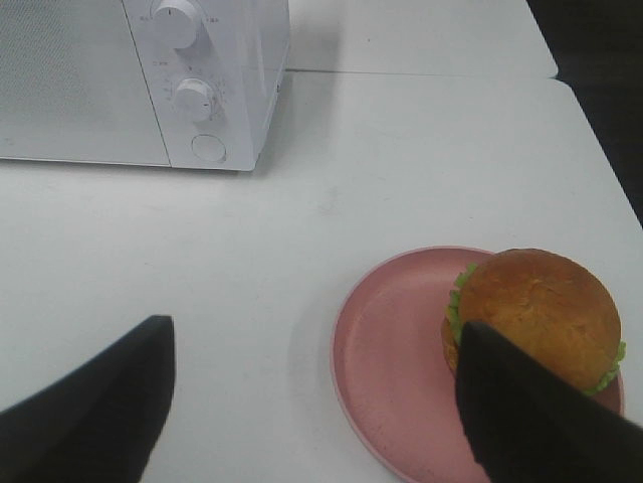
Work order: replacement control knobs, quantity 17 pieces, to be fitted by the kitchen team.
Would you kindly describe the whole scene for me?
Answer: A burger with a brown bun and green edging sits on the right side of a pink plate on a white surface. Behind it, at the upper left, is part of a pale grey appliance with round controls on its front. Two dark, blurry gripper fingers reach in from the bottom of the view.
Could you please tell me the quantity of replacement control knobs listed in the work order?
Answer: The work order lists 17 pieces.
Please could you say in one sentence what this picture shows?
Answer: The picture shows a burger on a pink plate on a white surface, with a pale appliance resembling a microwave behind it and two dark gripper fingers in the foreground.
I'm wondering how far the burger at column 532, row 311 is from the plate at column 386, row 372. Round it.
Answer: My estimate is 13 centimeters.
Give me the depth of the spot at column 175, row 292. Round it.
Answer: Approximately 45 centimeters.
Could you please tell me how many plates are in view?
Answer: There is one plate in view.
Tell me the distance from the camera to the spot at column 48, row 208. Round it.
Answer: The depth is 53 centimeters.
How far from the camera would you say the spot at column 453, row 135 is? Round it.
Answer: Close to 60 centimeters.
